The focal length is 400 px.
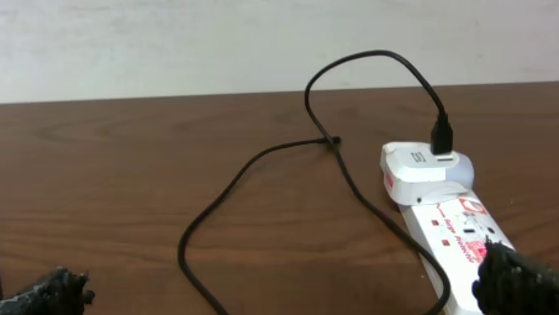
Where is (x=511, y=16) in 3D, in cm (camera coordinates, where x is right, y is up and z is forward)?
(31.9, 19.4, 55.6)

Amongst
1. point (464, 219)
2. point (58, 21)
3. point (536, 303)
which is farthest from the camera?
point (58, 21)

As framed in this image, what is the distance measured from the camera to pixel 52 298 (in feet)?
0.280

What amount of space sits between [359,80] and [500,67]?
0.670ft

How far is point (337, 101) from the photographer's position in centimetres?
57.7

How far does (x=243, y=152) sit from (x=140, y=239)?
0.536 feet

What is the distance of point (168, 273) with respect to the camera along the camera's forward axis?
319mm

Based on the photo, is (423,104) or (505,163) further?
(423,104)

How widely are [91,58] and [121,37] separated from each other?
0.197 feet

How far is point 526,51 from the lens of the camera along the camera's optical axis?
58.2 centimetres

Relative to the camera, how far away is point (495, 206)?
373mm

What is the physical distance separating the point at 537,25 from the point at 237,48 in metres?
0.421

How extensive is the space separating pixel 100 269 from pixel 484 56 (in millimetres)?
567

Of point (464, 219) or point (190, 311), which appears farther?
point (464, 219)

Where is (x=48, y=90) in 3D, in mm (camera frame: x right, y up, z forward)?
(-366, 105, 614)

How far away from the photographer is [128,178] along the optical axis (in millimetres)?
435

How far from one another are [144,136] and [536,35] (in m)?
0.558

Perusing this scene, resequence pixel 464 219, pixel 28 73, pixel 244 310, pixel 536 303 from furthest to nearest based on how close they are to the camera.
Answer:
pixel 28 73
pixel 464 219
pixel 244 310
pixel 536 303

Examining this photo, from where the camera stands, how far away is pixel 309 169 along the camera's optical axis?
0.437 metres

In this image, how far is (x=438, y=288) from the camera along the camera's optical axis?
0.947ft

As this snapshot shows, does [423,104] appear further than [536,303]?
Yes

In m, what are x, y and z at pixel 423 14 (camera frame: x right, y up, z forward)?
(0.198, 0.197, 0.553)

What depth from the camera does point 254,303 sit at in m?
0.294
